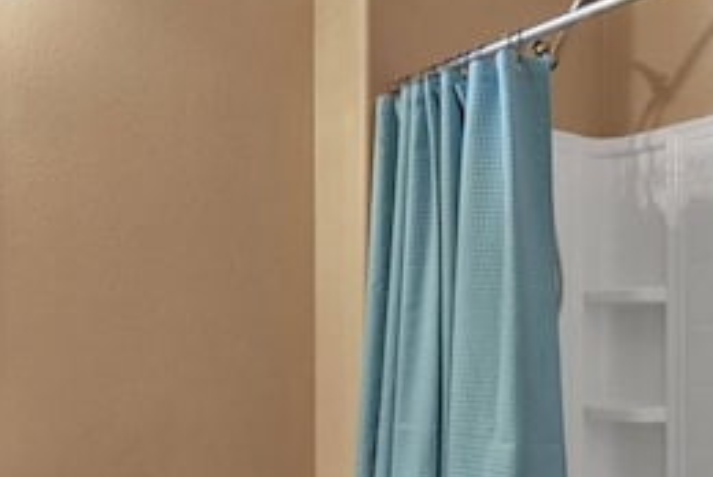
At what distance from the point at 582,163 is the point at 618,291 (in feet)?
1.23

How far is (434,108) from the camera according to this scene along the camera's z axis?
177 cm

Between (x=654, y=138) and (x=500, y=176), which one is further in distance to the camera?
(x=654, y=138)

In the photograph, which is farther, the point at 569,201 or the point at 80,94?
the point at 569,201

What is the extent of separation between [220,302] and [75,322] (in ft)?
1.12

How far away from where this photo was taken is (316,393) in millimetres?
2068

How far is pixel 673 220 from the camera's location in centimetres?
222

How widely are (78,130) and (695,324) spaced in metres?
1.53

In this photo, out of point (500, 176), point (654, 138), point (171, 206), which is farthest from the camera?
point (654, 138)

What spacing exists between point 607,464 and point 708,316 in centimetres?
47

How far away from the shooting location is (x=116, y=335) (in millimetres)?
1802

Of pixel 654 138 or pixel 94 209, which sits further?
pixel 654 138

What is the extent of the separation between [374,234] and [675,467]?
1.01 meters

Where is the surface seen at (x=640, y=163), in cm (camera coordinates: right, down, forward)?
(76, -19, 233)

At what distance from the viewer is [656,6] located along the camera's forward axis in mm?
2374

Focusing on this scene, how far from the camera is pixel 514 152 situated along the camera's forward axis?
159 centimetres

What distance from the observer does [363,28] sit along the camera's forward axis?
2030 mm

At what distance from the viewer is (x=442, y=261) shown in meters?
1.66

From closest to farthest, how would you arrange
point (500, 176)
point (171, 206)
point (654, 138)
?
point (500, 176) → point (171, 206) → point (654, 138)

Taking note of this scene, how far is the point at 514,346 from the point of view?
1.51 metres

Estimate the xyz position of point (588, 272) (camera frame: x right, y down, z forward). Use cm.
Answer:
(63, 10, 233)

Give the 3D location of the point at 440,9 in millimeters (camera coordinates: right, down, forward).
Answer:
(201, -539, 2163)

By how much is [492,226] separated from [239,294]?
0.67 meters
